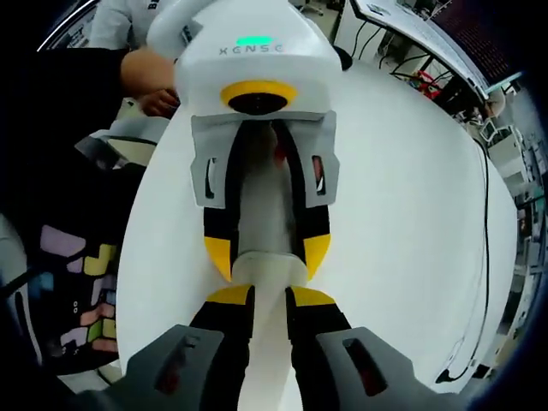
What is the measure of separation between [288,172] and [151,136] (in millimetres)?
278

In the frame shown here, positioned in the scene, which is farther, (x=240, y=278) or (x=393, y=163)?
(x=393, y=163)

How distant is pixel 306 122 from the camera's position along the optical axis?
99 mm

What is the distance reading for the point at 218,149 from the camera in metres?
0.11

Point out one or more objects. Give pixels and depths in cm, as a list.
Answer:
- tabletop (402, 223): 15.9 cm

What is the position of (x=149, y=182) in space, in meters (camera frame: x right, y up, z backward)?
(-0.136, 0.025, -0.167)

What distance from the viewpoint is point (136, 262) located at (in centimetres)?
14.9

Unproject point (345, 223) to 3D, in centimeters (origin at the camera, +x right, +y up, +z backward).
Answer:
(6.9, -1.8, -15.9)

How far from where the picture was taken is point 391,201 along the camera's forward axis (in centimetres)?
16.4

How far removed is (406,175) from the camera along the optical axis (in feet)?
0.56

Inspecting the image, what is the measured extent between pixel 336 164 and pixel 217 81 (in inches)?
3.54

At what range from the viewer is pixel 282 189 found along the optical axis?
0.541 feet

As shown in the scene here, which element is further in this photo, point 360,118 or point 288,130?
point 360,118

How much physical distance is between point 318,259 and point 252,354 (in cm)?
11.9

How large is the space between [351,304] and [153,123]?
1.371 ft

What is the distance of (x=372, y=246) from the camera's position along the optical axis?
0.508ft

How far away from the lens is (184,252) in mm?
153
